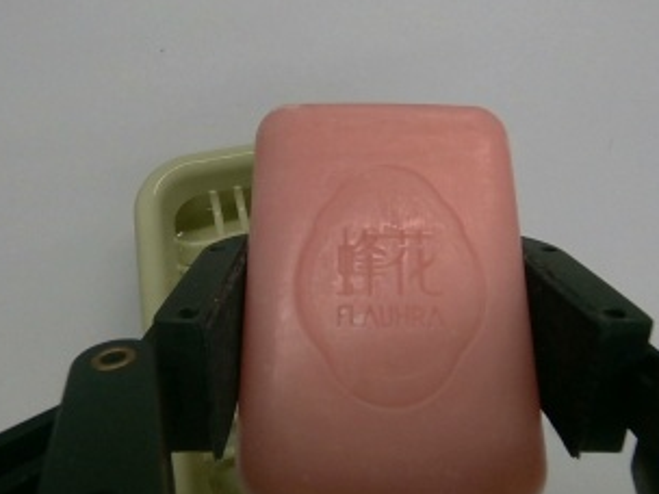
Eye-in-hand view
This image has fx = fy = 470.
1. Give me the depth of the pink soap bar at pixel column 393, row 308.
2.9 in
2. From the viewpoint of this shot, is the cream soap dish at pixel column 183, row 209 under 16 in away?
Yes
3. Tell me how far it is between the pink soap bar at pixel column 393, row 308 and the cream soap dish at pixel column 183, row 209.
4.4 in
